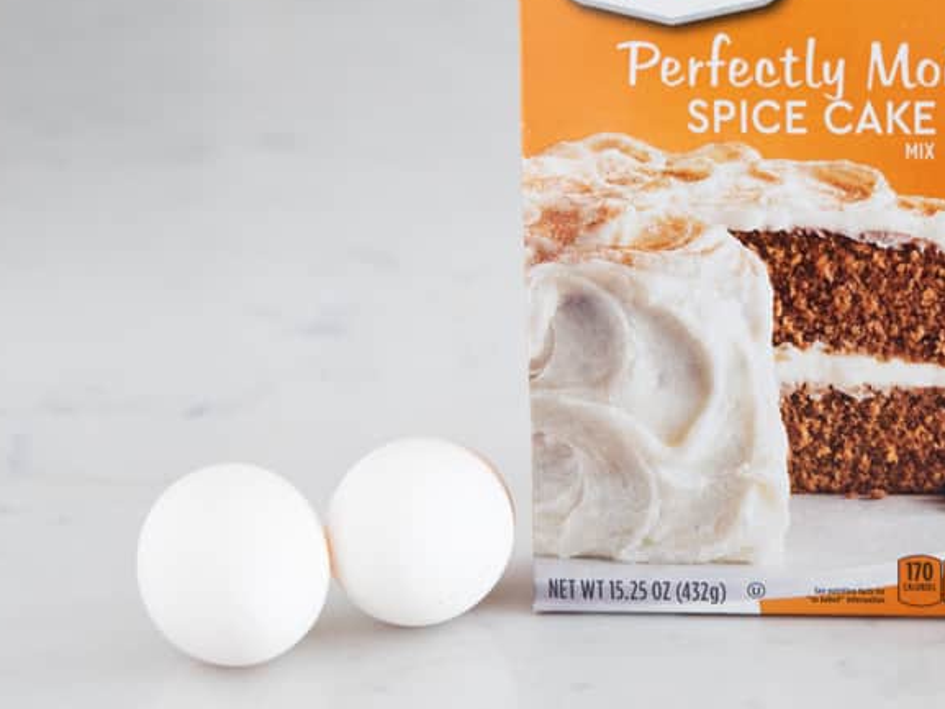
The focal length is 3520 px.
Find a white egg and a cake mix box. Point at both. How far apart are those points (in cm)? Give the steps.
White egg: at (233, 565), depth ≈ 83.2 cm
Cake mix box: at (813, 223), depth ≈ 85.1 cm
Offset in the image plane ≈ 15.9 cm
Depth offset = 85.1 − 83.2 = 1.9 cm
Total distance = √(offset in the image plane² + depth offset²) = √(15.9² + 1.9²) = 16.0 cm
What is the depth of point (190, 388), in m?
1.018
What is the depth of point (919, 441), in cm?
86.9
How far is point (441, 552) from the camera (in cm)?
85.3
